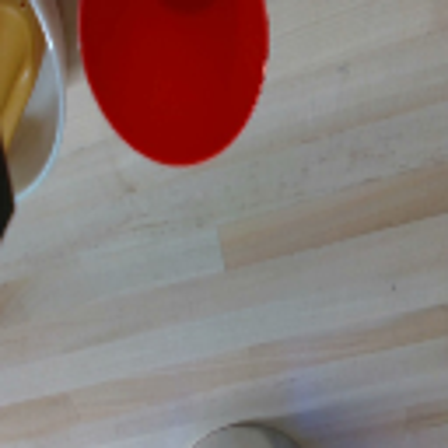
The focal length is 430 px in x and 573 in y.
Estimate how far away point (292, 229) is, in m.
0.324
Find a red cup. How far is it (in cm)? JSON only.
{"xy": [176, 82], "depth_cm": 21.2}
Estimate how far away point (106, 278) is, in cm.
34.3
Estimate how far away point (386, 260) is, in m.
0.340
